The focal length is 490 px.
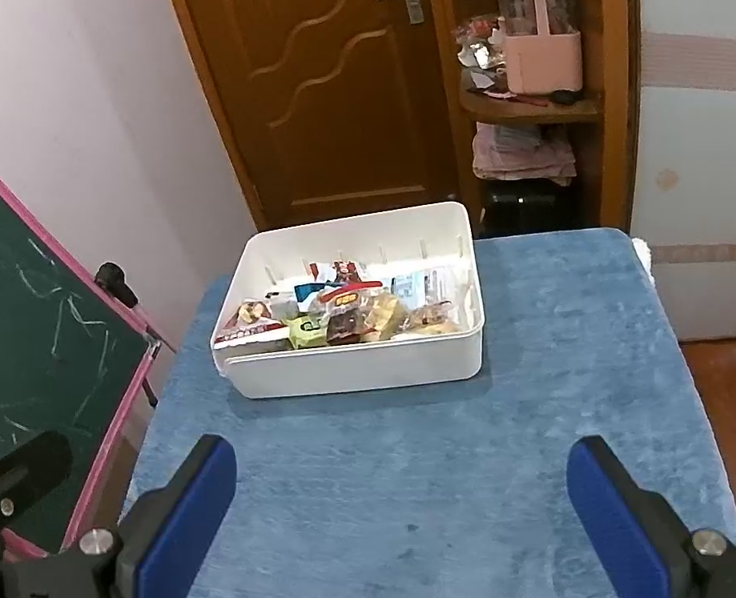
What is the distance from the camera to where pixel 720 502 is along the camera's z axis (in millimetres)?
342

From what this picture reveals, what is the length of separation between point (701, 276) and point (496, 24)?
89.2 cm

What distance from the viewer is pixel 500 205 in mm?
1293

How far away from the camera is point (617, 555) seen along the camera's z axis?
8.4cm

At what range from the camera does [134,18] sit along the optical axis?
1.196 m

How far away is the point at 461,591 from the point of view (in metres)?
0.365

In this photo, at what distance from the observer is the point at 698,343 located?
1.220 meters

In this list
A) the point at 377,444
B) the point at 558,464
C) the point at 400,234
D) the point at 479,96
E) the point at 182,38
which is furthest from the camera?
the point at 182,38

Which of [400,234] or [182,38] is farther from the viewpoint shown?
[182,38]

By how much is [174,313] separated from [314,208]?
2.390ft

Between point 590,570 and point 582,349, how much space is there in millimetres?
257

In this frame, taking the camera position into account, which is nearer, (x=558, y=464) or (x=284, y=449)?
(x=558, y=464)

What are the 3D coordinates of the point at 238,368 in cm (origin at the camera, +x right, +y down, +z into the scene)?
(-14.6, 7.8, 53.4)

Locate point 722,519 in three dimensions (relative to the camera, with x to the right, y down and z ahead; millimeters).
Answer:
(323, 204, 329)

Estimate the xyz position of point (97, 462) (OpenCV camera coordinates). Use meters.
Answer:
(-0.483, 0.284, 0.737)

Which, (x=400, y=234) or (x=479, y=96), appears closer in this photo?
(x=400, y=234)

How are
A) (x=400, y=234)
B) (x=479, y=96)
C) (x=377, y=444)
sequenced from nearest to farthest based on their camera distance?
1. (x=377, y=444)
2. (x=400, y=234)
3. (x=479, y=96)

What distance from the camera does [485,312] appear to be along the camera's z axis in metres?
0.602

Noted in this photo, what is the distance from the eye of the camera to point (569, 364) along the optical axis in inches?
20.16

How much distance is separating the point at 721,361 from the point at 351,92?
1459 mm

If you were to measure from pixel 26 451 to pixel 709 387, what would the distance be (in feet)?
4.804

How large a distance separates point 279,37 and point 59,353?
1.220 m

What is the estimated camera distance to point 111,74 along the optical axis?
44.97 inches
